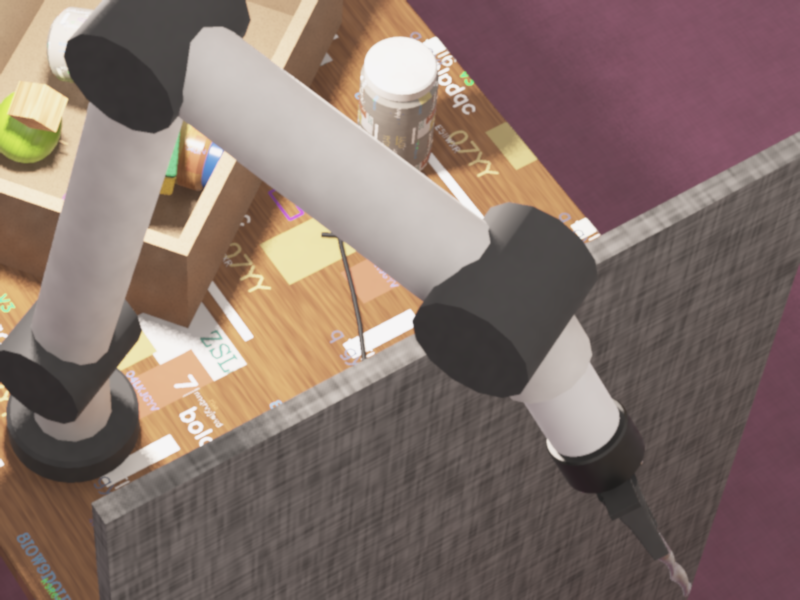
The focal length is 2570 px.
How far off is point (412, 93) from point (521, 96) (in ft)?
3.188

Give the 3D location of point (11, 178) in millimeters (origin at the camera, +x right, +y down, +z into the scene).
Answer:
(-374, -117, 2479)

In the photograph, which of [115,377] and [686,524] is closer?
[115,377]

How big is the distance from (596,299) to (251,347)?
0.480 meters

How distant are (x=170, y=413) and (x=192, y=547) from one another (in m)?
0.431

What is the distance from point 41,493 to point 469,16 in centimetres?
132.2

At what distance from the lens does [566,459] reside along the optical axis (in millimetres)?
1830

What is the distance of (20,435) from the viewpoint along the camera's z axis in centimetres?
228.6

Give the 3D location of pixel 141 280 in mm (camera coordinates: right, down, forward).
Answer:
(-237, -18, 2362)

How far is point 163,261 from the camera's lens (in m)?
2.322

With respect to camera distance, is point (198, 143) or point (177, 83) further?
point (198, 143)

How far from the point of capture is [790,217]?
2115 mm

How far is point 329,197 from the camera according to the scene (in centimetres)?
173.7

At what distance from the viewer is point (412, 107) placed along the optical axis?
94.90 inches

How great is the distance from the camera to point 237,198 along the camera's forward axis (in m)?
2.420

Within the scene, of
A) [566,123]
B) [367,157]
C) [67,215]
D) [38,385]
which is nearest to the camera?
[367,157]

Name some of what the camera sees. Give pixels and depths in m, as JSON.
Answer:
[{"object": "block", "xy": [37, 106], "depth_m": 2.392}]

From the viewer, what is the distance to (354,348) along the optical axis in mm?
2399
